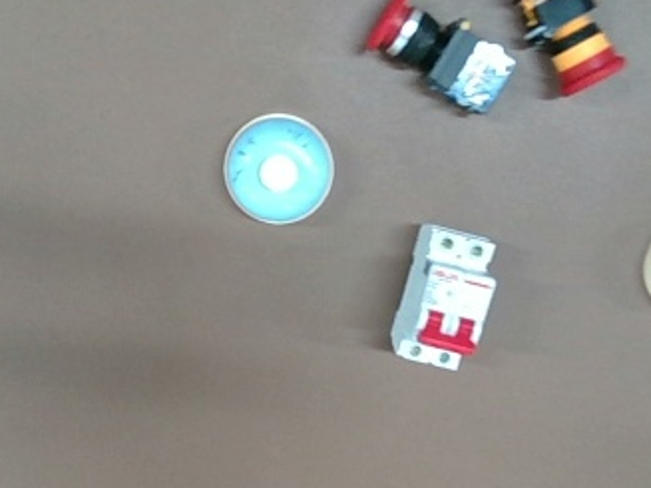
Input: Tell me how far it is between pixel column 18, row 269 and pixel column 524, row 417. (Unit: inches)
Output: 13.1 in
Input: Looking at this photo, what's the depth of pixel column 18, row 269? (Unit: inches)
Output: 18.5 in
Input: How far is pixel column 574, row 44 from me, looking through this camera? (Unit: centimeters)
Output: 43.6 cm
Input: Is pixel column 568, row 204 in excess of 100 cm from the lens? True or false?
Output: false
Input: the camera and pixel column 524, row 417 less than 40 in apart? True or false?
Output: true
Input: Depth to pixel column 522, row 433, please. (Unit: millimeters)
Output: 496 mm
